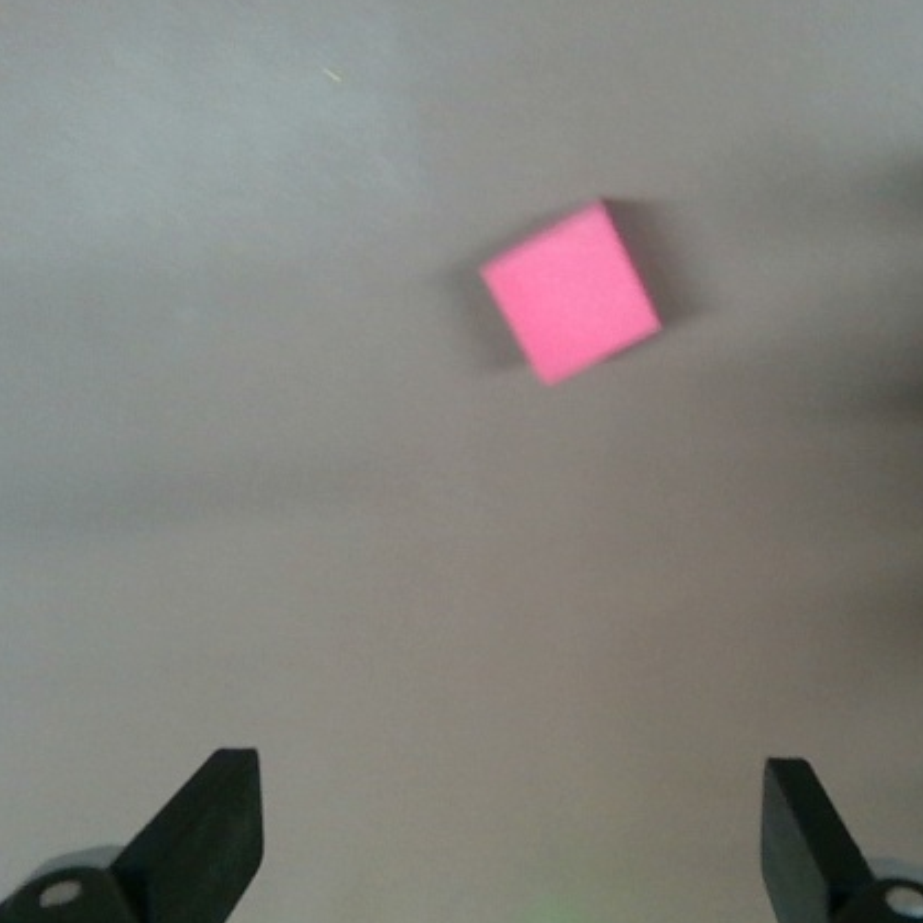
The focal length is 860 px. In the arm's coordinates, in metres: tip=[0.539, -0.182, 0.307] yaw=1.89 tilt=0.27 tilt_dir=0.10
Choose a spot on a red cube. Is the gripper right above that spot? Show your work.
Red cube: at (569, 294)
Going straight down, the gripper lands at: (579, 398)
Error right in the picture ≈ -0.001 m
Error up in the picture ≈ 0.064 m
Picture right, in the arm's axes = (cos(yaw), sin(yaw)) = (cos(1.89), sin(1.89)) = (-0.314, 0.949)
Picture up, in the arm's axes = (-sin(yaw), cos(yaw)) = (-0.949, -0.314)
Move = error right * picture right + error up * picture up = -0.001 * (-0.314, 0.949) + 0.064 * (-0.949, -0.314) = (-0.060, -0.021) m
New position = tip + move = (0.539, -0.182) + (-0.060, -0.021) = (0.479, -0.203) m
Distance to move = sqrt((-0.060)^2 + (-0.021)^2) = 0.064 m
Lined up (within 0.02 m)? 0.064 >= 0.02, so no
